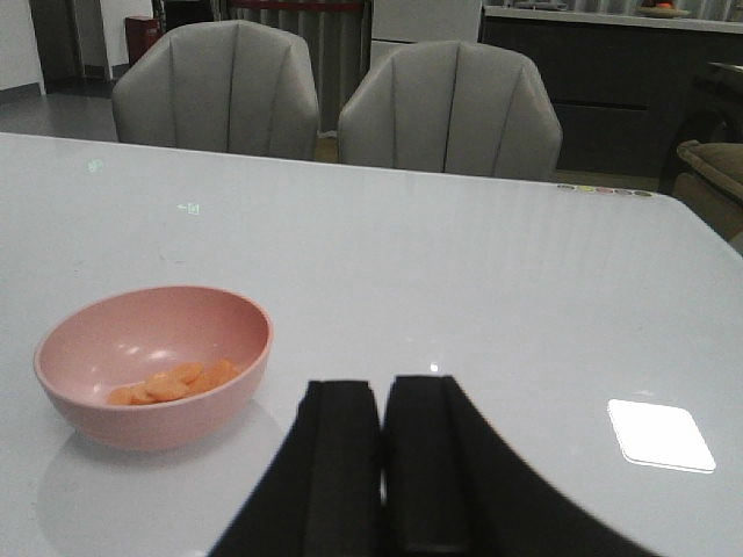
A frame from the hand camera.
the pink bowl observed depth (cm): 39.5
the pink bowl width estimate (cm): 12.6
